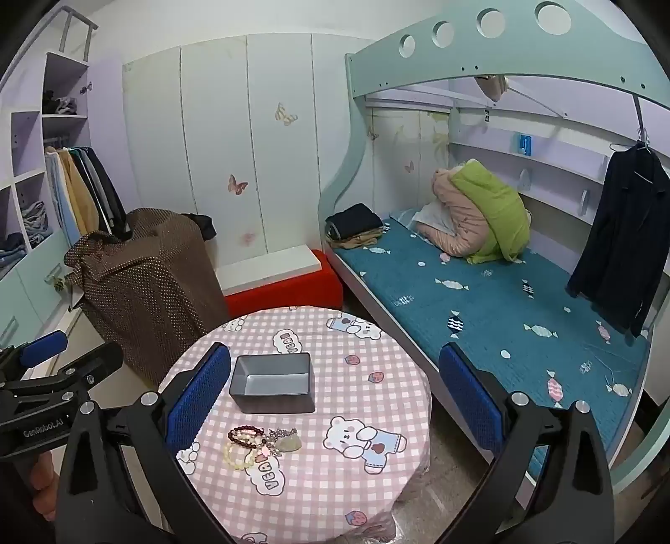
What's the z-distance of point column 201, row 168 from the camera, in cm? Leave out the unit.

126.7

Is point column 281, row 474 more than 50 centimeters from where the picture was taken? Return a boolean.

False

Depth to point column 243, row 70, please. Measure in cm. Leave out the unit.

107.2

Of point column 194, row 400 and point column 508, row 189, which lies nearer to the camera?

point column 194, row 400

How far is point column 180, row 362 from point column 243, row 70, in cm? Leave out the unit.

148.4

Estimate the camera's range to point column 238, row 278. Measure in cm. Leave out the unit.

142.6

